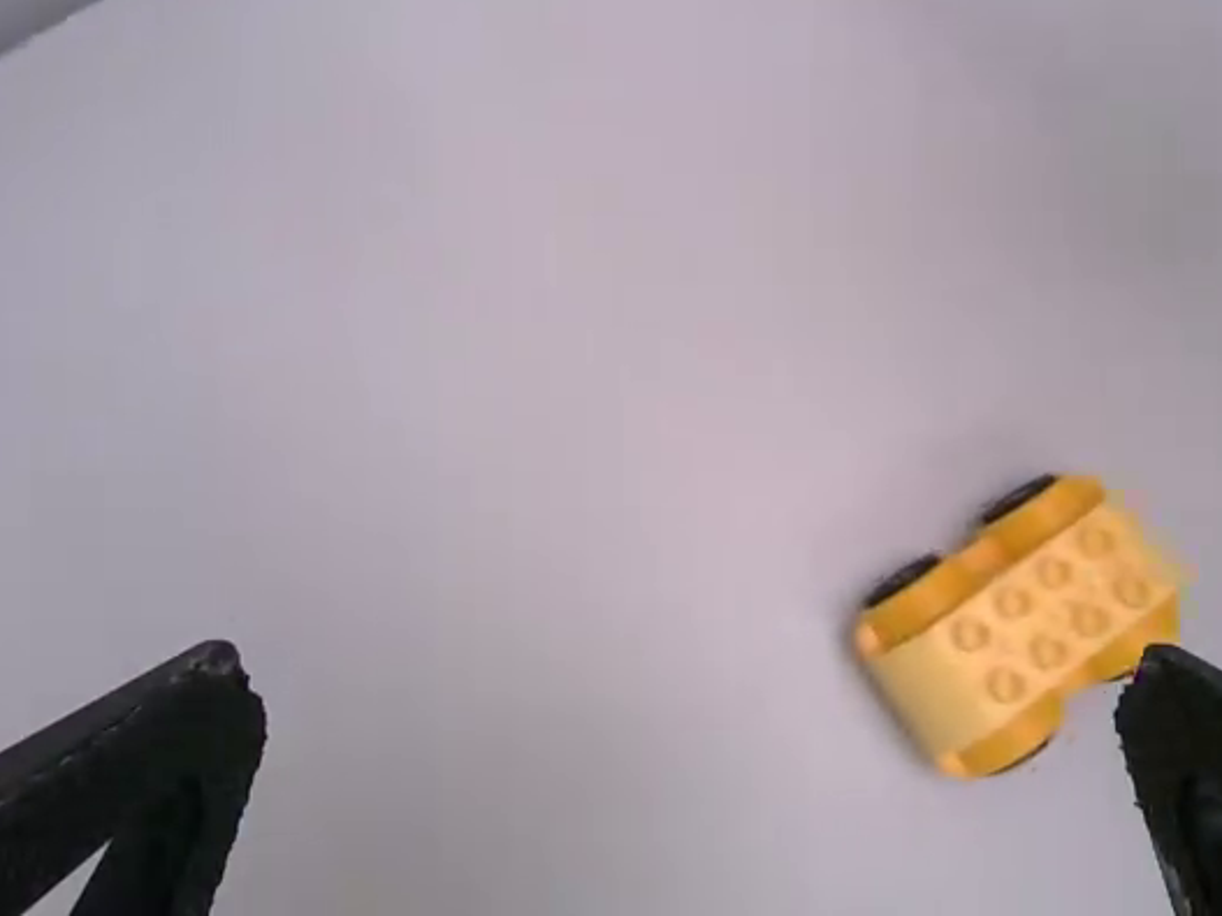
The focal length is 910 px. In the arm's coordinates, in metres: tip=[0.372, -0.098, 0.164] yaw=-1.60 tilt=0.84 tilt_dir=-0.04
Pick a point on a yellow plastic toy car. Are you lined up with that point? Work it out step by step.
Yellow plastic toy car: pixel (982, 636)
Spot straight below the gripper: (677, 722)
Gap right in the picture ≈ 0.084 m
Gap up in the picture ≈ 0.020 m
Picture right, in the arm's axes = (cos(yaw), sin(yaw)) = (cos(-1.60), sin(-1.60)) = (-0.029, -1.000)
Picture up, in the arm's axes = (-sin(yaw), cos(yaw)) = (1.000, -0.029)
Move = gap right * picture right + gap up * picture up = 0.084 * (-0.029, -1.000) + 0.020 * (1.000, -0.029) = (0.018, -0.085) m
Goal = tip + move = (0.372, -0.098) + (0.018, -0.085) = (0.390, -0.183) m
Length of the move = sqrt(0.018^2 + (-0.085)^2) = 0.087 m
Lined up (within 0.02 m)? 0.087 >= 0.02, so no
